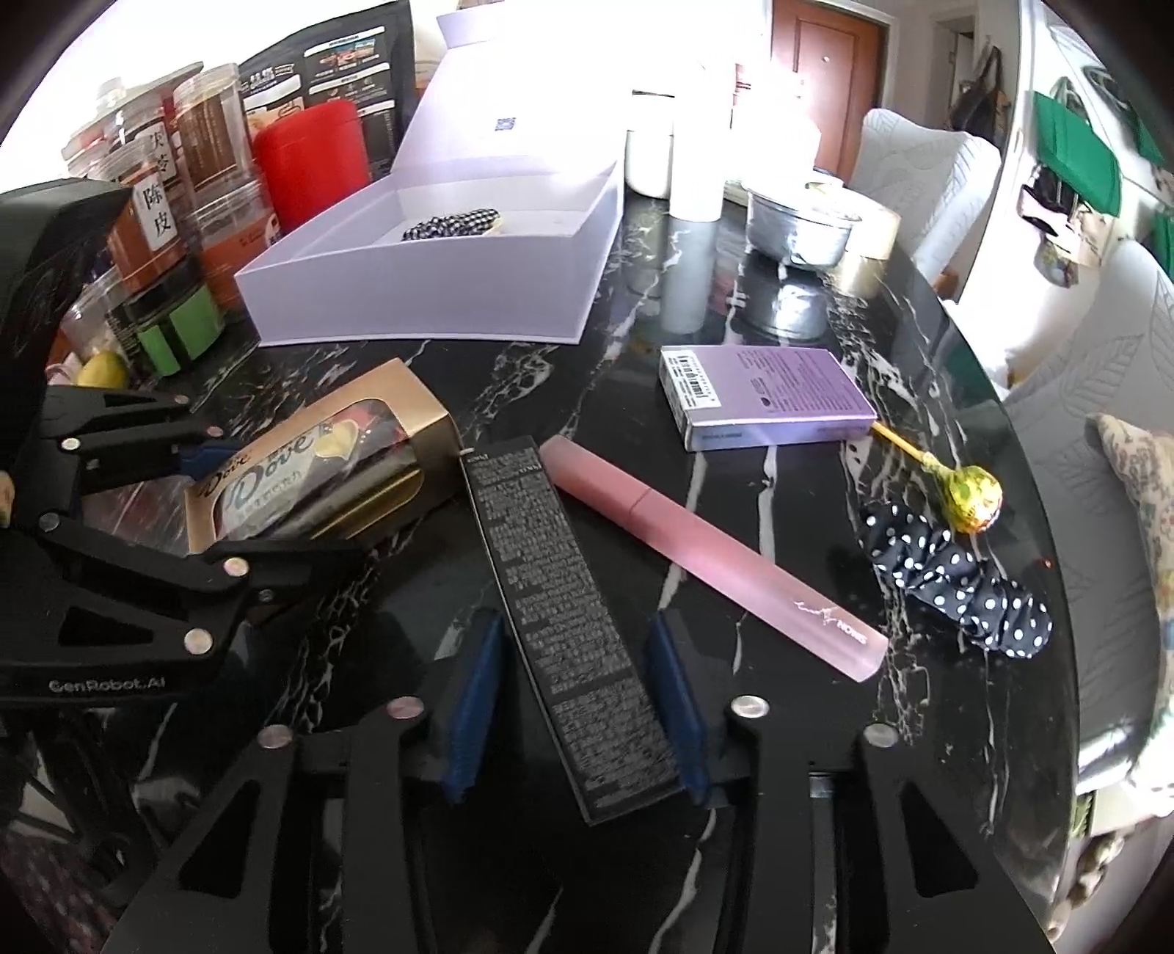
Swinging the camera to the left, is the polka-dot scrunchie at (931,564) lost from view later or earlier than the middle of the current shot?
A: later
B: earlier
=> B: earlier
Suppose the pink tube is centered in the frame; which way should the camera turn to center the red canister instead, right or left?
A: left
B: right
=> A: left
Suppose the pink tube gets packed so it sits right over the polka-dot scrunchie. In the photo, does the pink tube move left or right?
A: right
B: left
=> A: right
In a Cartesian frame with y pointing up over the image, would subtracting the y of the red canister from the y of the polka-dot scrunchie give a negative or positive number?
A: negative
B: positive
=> A: negative
